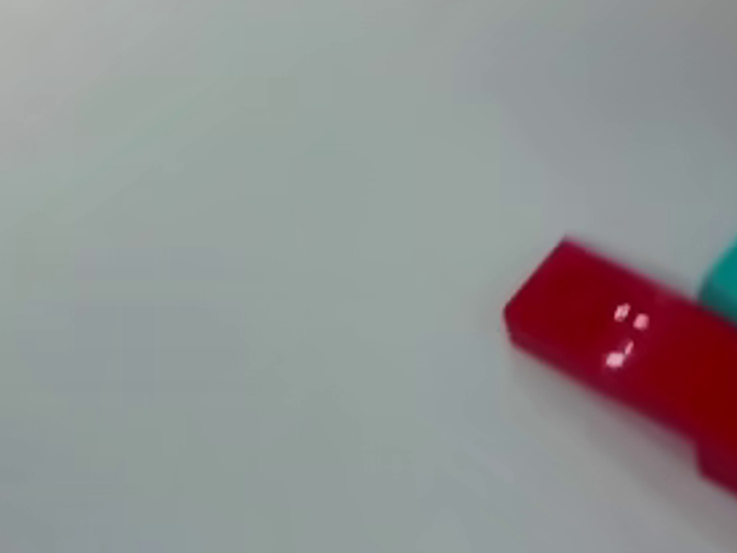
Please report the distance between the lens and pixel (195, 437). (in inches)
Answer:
9.1
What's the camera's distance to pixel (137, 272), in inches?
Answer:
9.5
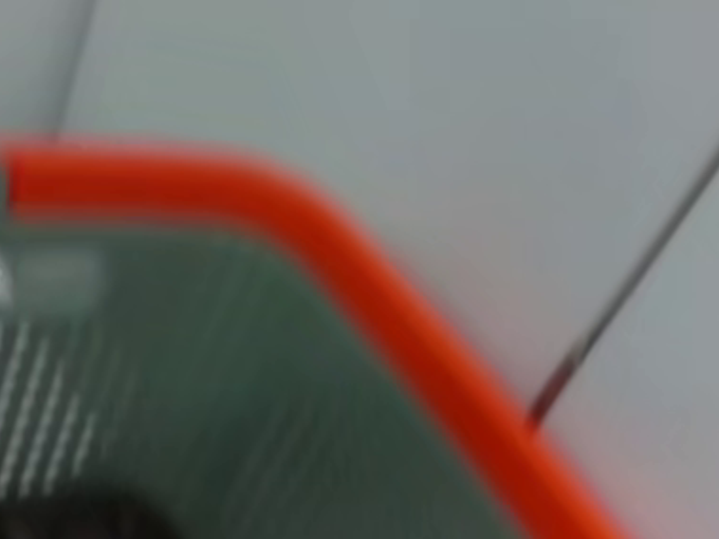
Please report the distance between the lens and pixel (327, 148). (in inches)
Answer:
18.8
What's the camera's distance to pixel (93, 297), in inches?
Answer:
16.3
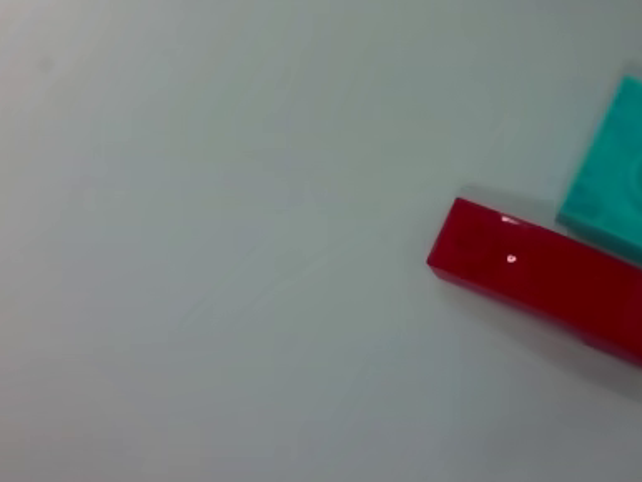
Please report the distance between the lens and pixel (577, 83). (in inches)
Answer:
8.2
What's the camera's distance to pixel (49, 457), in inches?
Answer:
8.1
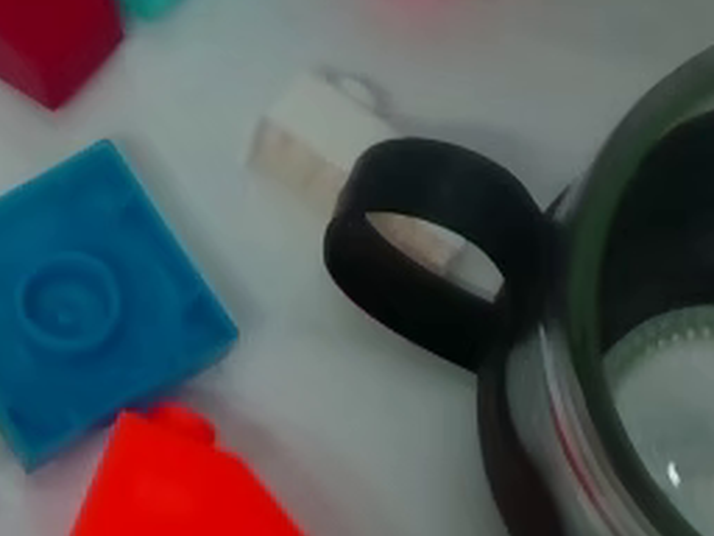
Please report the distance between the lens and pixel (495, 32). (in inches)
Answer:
9.8
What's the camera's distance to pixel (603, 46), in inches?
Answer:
9.9
